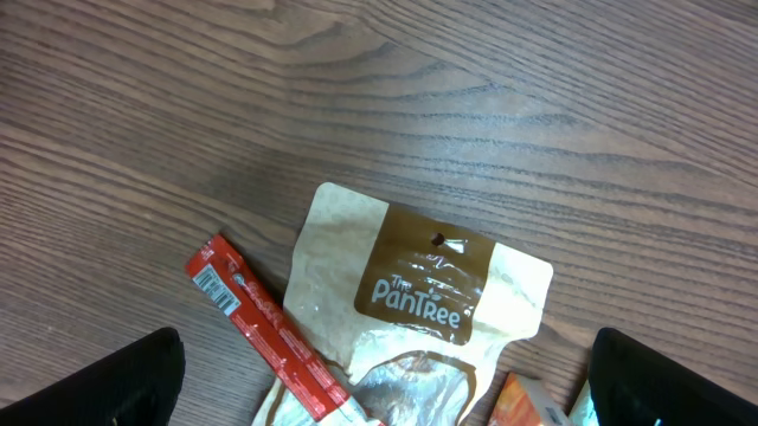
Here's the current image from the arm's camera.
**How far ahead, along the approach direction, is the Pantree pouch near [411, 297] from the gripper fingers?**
4.2 inches

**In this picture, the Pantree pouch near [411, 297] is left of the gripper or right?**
Right

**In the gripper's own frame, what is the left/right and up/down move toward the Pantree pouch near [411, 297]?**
0.7 inches right; 2.6 inches down

